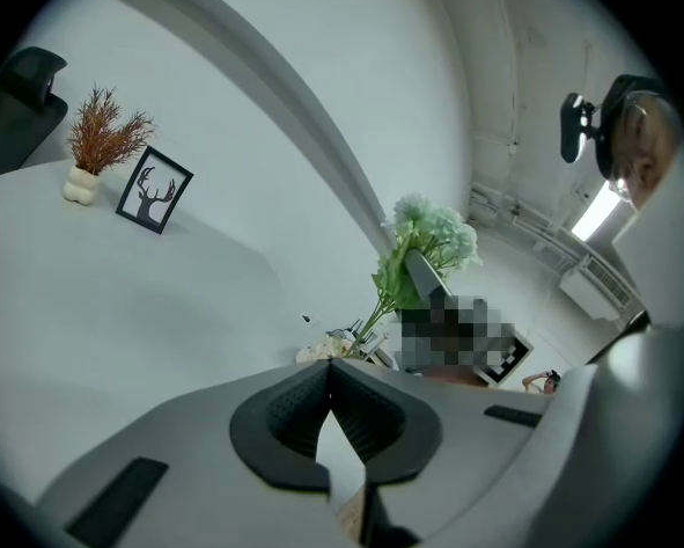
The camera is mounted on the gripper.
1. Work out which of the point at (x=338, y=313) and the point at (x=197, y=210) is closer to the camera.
The nearer one is the point at (x=197, y=210).
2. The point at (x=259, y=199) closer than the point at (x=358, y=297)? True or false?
true
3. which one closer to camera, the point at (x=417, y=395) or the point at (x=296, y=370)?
Pretty sure it's the point at (x=417, y=395).
